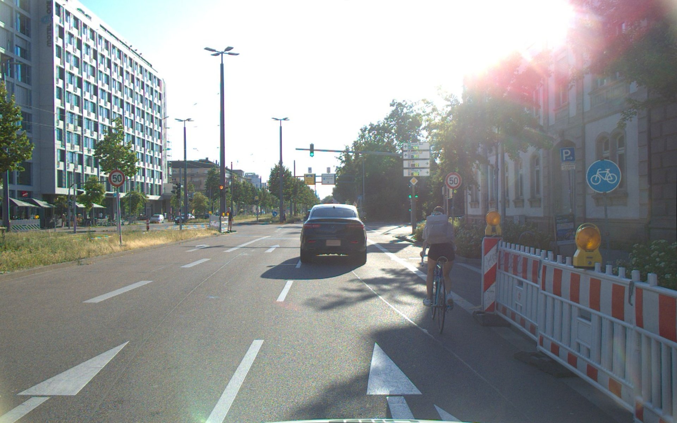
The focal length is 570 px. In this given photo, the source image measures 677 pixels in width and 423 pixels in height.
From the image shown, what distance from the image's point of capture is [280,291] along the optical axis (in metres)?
11.0

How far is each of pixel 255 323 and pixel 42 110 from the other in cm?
8377

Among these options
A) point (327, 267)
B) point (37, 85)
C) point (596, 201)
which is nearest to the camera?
point (327, 267)

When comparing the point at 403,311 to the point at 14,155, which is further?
the point at 14,155

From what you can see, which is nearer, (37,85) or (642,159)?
(642,159)

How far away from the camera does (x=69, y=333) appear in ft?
23.4

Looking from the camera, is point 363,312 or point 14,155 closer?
point 363,312

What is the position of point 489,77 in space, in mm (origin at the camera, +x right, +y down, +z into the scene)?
(4927, -4205, 19247)

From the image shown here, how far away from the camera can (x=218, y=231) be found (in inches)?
1418

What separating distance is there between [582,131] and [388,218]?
52.9 m

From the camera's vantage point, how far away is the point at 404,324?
7.79m

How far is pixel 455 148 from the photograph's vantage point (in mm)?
27470

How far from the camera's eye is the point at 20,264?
1442 centimetres

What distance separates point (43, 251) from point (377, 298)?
35.6 ft

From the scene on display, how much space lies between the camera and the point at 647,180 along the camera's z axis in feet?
57.1

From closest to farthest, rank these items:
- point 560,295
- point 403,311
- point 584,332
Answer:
point 584,332 → point 560,295 → point 403,311

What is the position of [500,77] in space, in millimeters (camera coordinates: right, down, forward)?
(5403, -4287, 19595)

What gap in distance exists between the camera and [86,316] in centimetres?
821

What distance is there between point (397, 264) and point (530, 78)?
23.7ft

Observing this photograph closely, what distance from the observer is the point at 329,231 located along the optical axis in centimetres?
1619

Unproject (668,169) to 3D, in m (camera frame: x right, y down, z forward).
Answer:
(9.29, -1.07, 16.32)

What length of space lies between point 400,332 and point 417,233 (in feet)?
69.2

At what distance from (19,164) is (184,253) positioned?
595cm
